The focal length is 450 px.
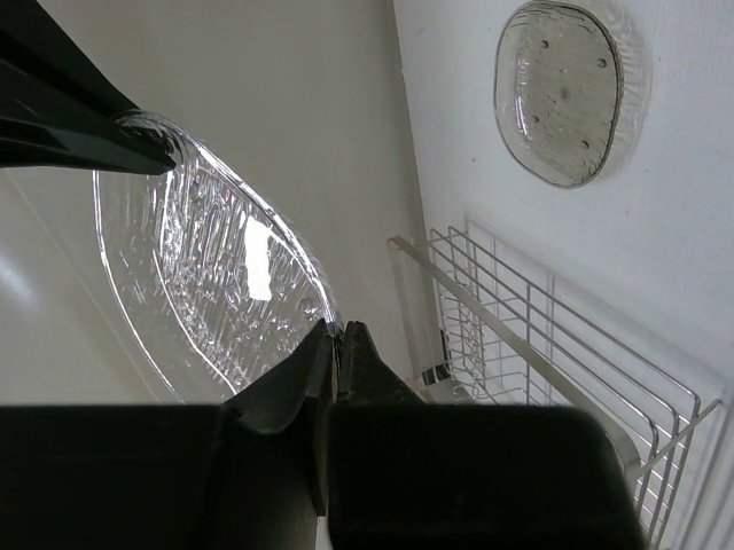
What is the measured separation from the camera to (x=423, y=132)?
2.128 feet

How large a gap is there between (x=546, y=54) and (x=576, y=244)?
17.3 centimetres

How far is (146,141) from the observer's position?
163mm

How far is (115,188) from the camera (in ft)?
0.64

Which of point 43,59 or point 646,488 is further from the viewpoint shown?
point 646,488

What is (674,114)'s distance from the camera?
0.962 ft

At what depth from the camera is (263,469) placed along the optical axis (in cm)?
5.0

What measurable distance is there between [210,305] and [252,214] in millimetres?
57

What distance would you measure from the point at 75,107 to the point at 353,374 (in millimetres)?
124

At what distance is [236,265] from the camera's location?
0.18 metres

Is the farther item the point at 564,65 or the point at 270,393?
the point at 564,65

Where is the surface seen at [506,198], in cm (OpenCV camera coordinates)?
(16.9, -9.2, 51.4)

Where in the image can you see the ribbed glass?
[208, 270]

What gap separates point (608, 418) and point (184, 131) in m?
0.46

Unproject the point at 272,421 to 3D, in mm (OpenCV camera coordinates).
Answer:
(-13, 21, 68)

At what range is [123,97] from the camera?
15.6cm

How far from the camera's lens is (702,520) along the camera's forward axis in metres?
0.40

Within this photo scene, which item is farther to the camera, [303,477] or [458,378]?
[458,378]
